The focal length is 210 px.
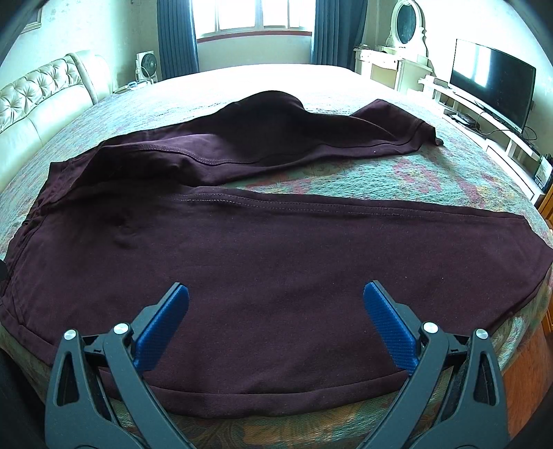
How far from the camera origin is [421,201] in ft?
0.726

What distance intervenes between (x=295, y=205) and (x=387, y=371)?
158mm

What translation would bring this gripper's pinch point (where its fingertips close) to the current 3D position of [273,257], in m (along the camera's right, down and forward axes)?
(-0.003, -0.013, 0.028)

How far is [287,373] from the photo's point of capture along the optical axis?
0.098 meters

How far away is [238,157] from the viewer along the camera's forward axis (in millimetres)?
264

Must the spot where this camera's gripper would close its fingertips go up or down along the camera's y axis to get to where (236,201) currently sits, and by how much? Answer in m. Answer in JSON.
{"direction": "up", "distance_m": 0.059}

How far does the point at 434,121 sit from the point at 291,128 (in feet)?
1.815

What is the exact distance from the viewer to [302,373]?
9.8 centimetres

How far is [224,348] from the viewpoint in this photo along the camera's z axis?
0.107 metres

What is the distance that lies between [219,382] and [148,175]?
0.744 feet

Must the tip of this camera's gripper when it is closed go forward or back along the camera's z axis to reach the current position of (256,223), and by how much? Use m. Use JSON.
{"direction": "forward", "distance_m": 0.052}

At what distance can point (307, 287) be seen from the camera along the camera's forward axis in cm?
14.0

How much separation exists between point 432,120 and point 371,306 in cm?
70.9

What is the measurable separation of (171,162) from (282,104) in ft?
0.640

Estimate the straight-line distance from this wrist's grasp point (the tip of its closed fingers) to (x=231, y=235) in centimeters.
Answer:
6.3

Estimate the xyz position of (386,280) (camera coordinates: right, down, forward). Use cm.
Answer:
(8.4, 4.3, 14.4)

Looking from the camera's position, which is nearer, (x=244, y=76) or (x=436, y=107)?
(x=244, y=76)

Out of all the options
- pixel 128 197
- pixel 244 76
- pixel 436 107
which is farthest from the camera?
pixel 436 107

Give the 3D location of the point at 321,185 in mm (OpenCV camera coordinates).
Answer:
(49, -43, 227)

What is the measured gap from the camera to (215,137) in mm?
296

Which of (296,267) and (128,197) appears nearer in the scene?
(296,267)

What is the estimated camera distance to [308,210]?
196 mm

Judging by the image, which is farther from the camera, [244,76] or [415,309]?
[244,76]

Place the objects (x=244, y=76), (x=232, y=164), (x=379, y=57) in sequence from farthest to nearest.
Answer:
(x=379, y=57)
(x=244, y=76)
(x=232, y=164)

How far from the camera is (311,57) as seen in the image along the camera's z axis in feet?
7.025

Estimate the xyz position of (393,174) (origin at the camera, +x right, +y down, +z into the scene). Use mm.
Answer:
(161, -71, 259)

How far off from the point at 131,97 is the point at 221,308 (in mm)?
1161
